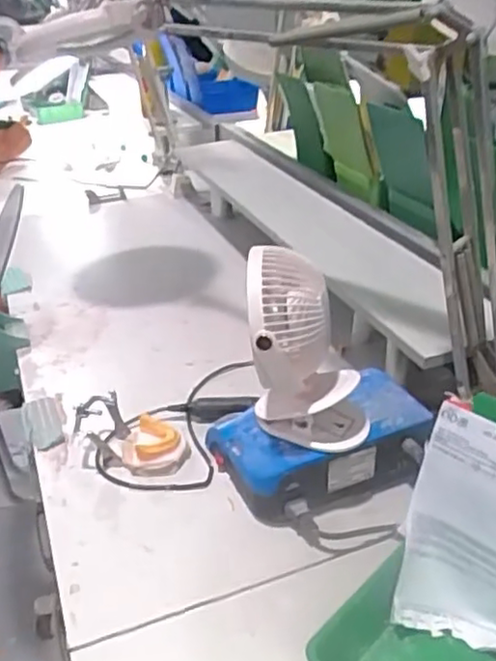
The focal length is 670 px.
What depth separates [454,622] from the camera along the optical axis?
61.2 cm

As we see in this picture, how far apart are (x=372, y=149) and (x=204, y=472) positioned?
0.610 meters

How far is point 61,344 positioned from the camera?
1074 millimetres

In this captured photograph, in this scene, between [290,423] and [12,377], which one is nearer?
[290,423]

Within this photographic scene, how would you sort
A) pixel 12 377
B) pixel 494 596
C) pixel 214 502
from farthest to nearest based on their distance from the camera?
pixel 12 377
pixel 214 502
pixel 494 596

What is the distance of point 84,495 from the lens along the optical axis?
0.765 metres

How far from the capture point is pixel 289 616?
62.8cm

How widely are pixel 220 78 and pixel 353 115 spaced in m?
1.066

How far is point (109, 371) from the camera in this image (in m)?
1.003

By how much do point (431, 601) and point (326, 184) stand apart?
821 mm

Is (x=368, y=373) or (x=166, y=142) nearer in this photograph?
(x=368, y=373)

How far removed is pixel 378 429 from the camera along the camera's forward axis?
72.7cm

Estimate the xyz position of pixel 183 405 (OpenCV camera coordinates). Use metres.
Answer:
(-0.084, 0.098, 0.872)

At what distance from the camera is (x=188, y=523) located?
0.721m

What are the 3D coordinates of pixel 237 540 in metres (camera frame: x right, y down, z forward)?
(-0.011, 0.219, 0.708)

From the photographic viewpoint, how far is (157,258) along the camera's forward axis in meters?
1.324

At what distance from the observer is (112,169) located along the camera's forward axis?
1.938 metres

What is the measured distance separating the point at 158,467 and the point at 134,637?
0.210 meters

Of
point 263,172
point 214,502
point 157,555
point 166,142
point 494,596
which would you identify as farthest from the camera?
point 166,142

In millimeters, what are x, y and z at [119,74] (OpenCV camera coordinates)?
(-524, -1039, 2657)

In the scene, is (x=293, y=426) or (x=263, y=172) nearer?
(x=293, y=426)

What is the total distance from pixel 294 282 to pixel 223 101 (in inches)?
60.22

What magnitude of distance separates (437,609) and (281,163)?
965 mm
